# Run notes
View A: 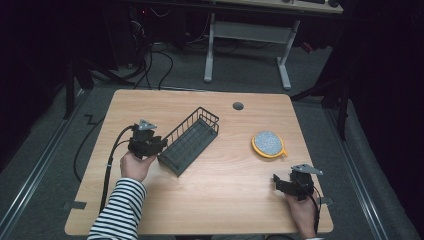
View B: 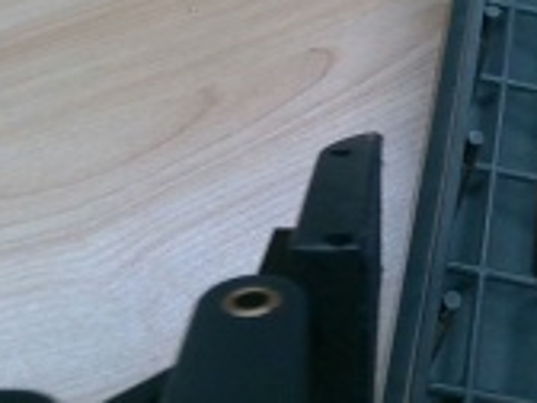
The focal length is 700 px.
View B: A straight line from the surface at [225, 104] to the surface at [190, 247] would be 5.1cm long.
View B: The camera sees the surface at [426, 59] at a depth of 23.5cm.
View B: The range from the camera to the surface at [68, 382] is 19.8cm.
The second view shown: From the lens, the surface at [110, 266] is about 21.1cm away.
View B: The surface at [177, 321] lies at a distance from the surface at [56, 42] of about 10.9cm.
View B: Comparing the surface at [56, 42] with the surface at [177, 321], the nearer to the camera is the surface at [177, 321].
